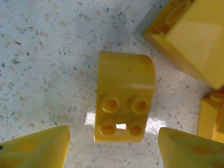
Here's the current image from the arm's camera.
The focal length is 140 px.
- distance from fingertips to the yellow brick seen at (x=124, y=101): 3.0 cm
